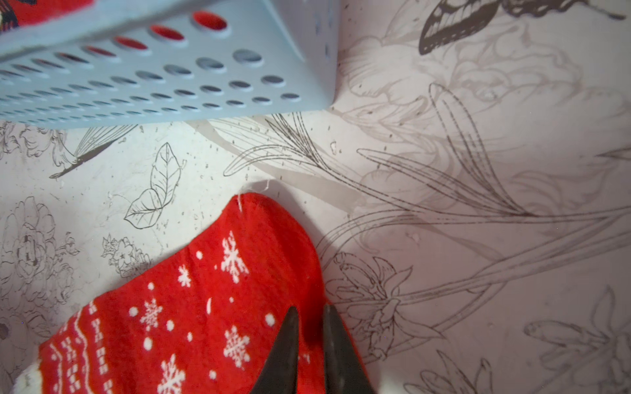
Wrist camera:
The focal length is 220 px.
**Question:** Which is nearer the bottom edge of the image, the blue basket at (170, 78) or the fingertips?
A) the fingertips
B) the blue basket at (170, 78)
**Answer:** A

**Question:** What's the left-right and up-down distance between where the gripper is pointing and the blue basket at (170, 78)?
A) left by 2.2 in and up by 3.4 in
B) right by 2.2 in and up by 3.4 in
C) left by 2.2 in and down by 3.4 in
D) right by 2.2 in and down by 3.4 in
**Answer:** A

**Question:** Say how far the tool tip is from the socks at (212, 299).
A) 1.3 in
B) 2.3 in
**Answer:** B

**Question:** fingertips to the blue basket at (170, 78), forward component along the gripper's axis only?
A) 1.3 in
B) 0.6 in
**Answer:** A

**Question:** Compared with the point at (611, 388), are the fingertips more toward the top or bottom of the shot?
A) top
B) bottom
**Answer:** A

